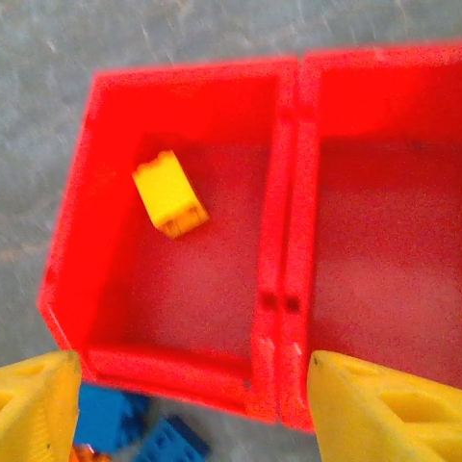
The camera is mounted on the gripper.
The gripper-frame vertical offset from the gripper line to the red bins at pixel (170, 371) comes out to 8.2 cm down.
Horizontally, the red bins at pixel (170, 371) are offset from the gripper to the left.
Counting only the direction the gripper points, the red bins at pixel (170, 371) are ahead of the jaw tips by 7.6 cm.
